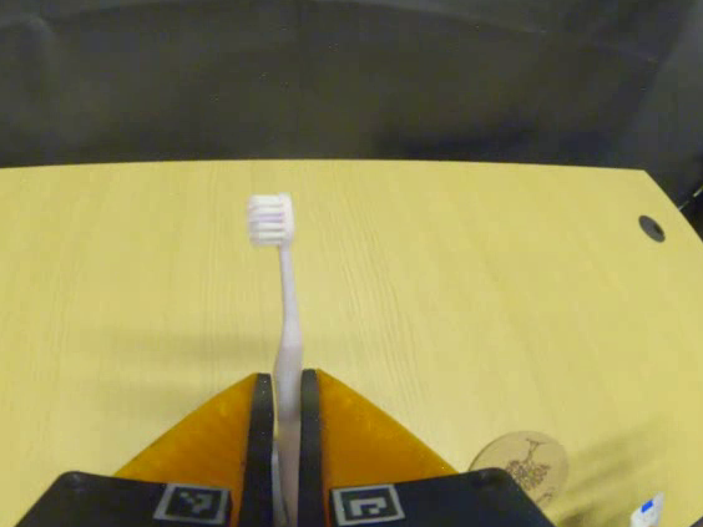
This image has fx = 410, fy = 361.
the point at (92, 369) depth from viewpoint	26.0 centimetres
the point at (430, 432)-the point at (298, 386) closer to camera	the point at (298, 386)
estimated depth of the point at (576, 107)	60.0 centimetres
measured depth of the point at (411, 277)	37.9 centimetres
